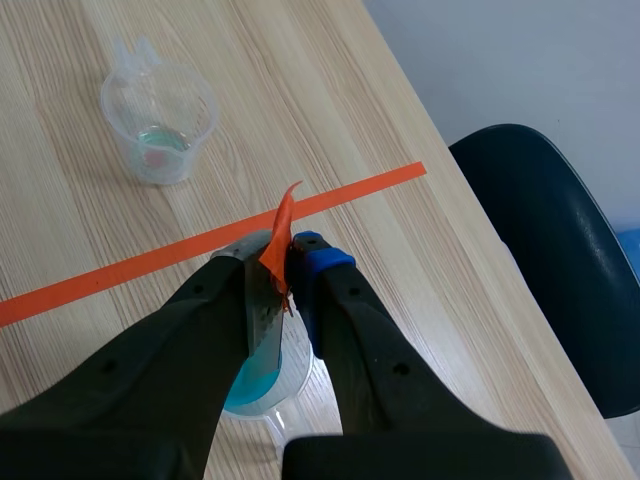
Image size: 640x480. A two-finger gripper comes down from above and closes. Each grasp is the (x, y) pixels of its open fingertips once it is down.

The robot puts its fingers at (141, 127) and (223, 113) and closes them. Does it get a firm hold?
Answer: Yes

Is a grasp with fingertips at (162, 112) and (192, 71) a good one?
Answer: Yes

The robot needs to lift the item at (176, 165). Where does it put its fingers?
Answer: [[109, 63], [171, 133]]

